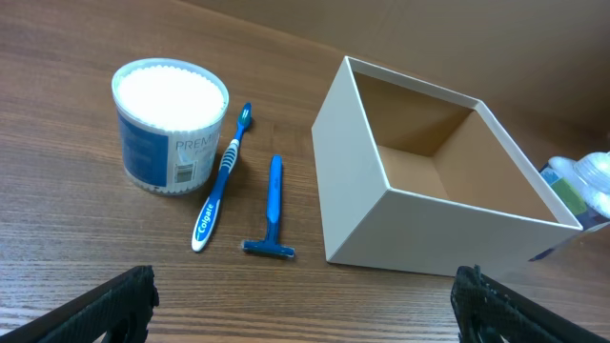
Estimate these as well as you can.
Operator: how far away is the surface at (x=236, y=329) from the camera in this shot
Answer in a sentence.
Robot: The camera sees the surface at (x=236, y=329) at a depth of 0.207 m.
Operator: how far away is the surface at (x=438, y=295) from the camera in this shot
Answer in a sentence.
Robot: The camera sees the surface at (x=438, y=295) at a depth of 0.283 m.
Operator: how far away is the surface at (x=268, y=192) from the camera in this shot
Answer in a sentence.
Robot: The camera sees the surface at (x=268, y=192) at a depth of 0.296 m.
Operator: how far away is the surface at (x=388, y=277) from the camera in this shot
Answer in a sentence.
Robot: The camera sees the surface at (x=388, y=277) at a depth of 0.278 m.
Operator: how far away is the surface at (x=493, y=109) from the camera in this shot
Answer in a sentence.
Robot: The camera sees the surface at (x=493, y=109) at a depth of 0.671 m.
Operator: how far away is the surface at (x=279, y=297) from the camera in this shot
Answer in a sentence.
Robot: The camera sees the surface at (x=279, y=297) at a depth of 0.232 m.
